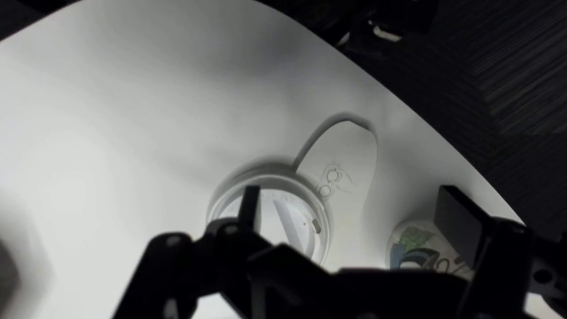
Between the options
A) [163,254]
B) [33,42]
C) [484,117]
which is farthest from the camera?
[484,117]

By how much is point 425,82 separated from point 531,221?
73.1cm

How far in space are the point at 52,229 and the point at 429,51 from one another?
1.179m

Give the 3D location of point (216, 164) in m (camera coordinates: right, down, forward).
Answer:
(-0.048, 0.003, 0.228)

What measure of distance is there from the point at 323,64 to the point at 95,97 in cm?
15.2

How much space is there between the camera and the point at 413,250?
0.226 m

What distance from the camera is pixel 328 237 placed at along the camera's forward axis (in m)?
0.250

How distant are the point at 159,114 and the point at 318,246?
0.149m

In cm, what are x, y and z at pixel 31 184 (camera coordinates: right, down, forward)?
(-16.5, 1.6, 21.1)

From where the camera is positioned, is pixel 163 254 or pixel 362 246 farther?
pixel 362 246

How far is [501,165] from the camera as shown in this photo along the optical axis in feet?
4.046

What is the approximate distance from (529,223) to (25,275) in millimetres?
1580

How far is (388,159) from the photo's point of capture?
0.824ft

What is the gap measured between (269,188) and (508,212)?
0.687ft

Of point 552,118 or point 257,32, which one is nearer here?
point 257,32

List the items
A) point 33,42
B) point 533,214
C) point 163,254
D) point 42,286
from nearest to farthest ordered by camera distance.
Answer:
point 163,254 → point 33,42 → point 42,286 → point 533,214

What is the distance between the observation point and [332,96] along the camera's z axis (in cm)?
23.3

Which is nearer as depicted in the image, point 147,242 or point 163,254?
point 163,254

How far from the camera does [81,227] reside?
0.724 feet

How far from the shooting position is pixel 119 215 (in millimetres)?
223

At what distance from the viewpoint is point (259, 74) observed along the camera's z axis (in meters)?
0.222

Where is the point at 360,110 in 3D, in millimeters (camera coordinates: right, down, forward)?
(56, -37, 239)

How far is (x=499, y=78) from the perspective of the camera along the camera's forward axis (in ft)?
3.833
